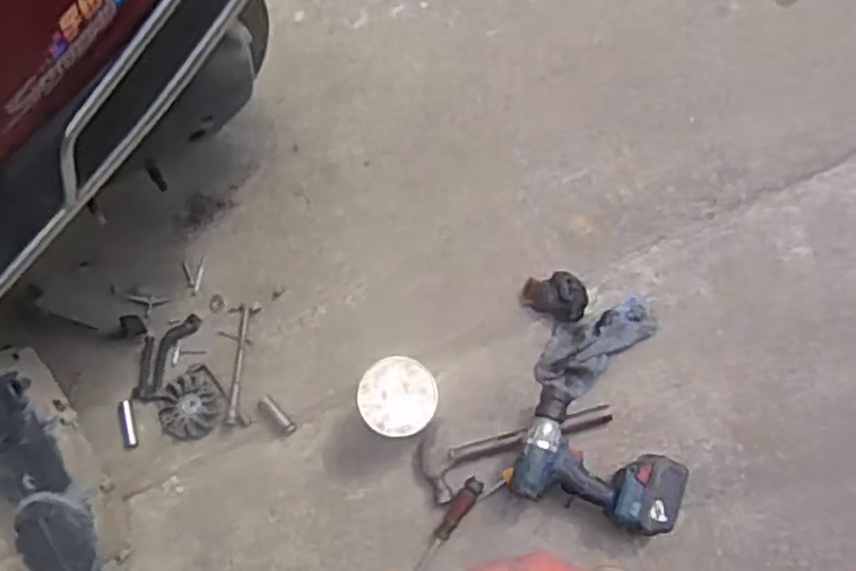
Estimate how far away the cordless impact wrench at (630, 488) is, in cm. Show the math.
Edge pixels: (524, 437), (683, 498)
True size across the line of sight ≈ 26.4 cm
Size in the image = sqrt((683 - 524)^2 + (498 - 437)^2) = 170 px
Focal length ≈ 810 px
Distance from the camera = focal length * true size / size in the image = 810 * 26.4 / 170 = 125.8 cm
